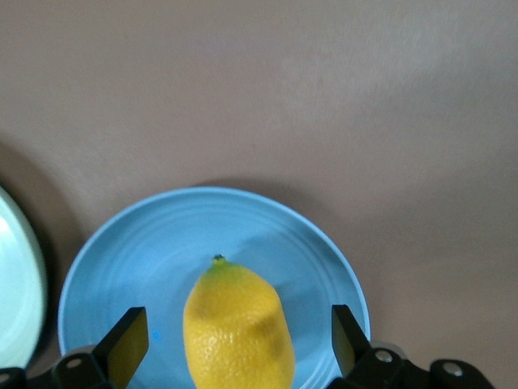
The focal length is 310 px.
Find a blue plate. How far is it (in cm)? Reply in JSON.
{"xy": [146, 258], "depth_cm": 20.2}
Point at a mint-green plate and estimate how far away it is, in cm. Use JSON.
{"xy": [22, 267], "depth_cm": 20.8}
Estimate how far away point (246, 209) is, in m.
0.19
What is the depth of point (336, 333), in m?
0.14
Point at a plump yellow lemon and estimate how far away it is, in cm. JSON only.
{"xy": [236, 335], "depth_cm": 15.3}
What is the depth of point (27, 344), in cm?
20.9
